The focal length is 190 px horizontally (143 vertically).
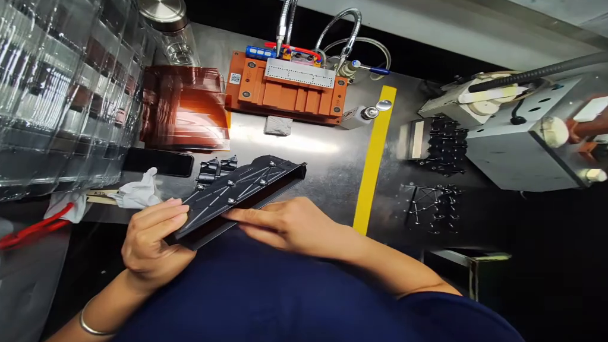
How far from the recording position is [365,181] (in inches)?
25.09

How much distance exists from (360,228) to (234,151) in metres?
0.49

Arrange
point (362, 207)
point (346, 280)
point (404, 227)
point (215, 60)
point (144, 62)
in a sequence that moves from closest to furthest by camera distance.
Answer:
point (346, 280), point (144, 62), point (215, 60), point (362, 207), point (404, 227)

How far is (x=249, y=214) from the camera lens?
197mm

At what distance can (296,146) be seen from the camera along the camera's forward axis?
555mm

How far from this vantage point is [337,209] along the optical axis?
1.964 ft

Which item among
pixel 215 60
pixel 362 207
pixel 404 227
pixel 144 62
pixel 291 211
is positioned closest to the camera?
pixel 291 211

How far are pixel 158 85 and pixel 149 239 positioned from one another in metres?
0.47

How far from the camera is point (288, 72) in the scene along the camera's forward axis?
41.0 centimetres

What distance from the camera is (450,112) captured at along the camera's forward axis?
2.146ft

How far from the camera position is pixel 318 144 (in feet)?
1.90

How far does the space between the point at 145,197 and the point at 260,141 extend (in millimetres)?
347

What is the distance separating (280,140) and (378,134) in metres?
0.31

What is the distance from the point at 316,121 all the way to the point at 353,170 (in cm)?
22.7

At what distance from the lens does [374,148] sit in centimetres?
64.6

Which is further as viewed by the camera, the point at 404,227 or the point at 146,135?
the point at 404,227

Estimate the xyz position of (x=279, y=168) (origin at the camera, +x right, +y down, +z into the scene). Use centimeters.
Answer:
(-3.2, -0.5, 23.6)

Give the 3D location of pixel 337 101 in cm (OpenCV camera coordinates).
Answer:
(8.0, -22.9, 49.1)

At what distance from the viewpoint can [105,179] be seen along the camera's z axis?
1.009 ft

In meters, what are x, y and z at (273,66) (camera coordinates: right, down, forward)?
(-0.066, -0.305, 0.397)

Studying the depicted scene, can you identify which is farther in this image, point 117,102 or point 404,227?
point 404,227

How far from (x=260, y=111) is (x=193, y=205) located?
1.215ft

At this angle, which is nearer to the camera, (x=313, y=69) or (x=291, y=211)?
(x=291, y=211)
